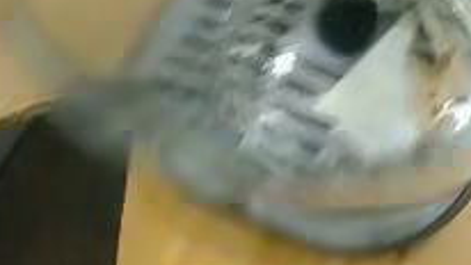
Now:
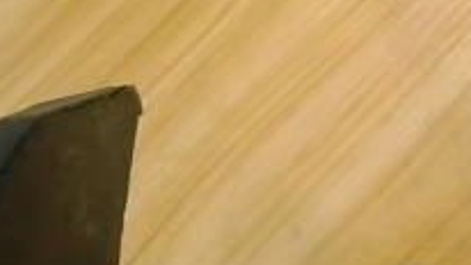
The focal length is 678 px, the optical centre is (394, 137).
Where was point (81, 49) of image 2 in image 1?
out of view
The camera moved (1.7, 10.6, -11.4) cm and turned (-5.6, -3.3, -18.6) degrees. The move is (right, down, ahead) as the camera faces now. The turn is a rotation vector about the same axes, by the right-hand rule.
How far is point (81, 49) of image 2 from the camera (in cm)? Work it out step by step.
Same point in image 1: out of view, so can't triangulate
Depth by eye ≈ 28.0 cm
